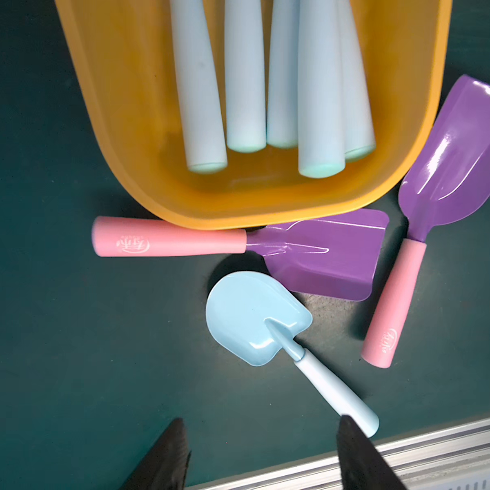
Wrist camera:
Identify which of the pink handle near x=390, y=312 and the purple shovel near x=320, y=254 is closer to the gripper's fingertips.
the purple shovel
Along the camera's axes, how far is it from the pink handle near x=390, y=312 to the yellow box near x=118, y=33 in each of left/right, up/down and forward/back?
18.6 cm left, 15.6 cm up, 8.4 cm back
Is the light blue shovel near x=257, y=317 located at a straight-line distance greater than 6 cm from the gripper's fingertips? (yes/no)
yes
